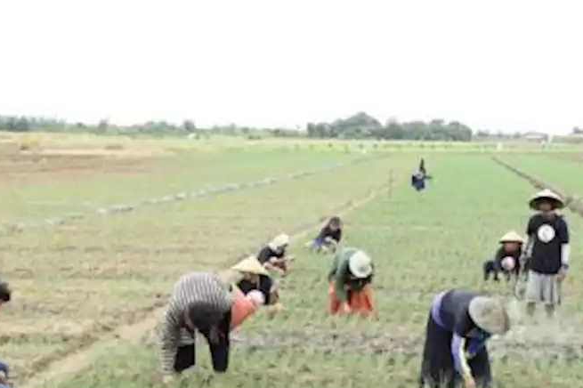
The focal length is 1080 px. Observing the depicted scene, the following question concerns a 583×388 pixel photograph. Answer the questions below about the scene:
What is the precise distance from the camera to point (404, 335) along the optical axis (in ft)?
35.5

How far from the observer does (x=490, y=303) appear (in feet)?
24.0

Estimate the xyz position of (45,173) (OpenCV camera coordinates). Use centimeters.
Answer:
(-1072, -93, 4849)

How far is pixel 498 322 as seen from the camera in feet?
23.7

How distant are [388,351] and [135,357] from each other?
7.52 ft

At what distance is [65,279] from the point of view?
15.0 metres

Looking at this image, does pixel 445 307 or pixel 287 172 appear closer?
pixel 445 307

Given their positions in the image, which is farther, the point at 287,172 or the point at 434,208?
the point at 287,172

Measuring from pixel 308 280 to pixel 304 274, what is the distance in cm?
61

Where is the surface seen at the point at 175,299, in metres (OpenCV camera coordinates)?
(-0.86, 0.79, 8.25)

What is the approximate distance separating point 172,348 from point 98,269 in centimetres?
776

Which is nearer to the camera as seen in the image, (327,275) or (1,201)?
(327,275)

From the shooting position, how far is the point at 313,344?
1047 centimetres

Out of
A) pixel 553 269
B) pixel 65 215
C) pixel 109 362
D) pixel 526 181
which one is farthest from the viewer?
pixel 526 181

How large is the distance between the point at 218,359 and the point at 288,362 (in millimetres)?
939

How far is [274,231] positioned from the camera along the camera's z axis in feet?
72.5

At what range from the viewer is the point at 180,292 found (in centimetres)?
817

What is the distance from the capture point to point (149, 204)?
2968cm

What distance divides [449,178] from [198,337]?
120 ft

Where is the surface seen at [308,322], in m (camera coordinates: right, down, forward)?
(0.18, 1.36, 11.51)

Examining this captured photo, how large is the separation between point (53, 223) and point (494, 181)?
24124 millimetres

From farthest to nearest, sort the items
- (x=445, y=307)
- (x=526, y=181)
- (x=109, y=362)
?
(x=526, y=181)
(x=109, y=362)
(x=445, y=307)

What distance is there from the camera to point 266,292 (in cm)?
1147
